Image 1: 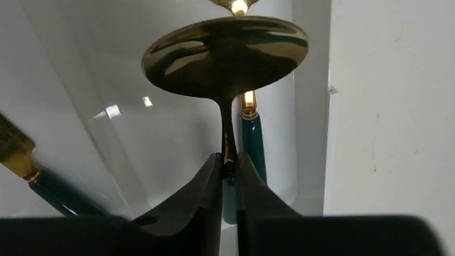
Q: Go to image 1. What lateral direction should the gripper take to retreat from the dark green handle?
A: right
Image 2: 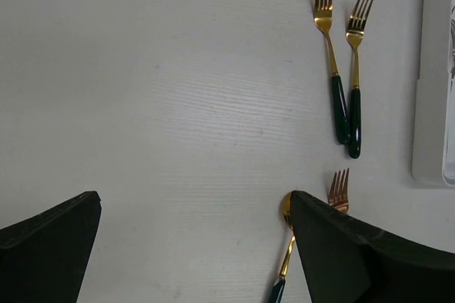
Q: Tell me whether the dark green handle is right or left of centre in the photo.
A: right
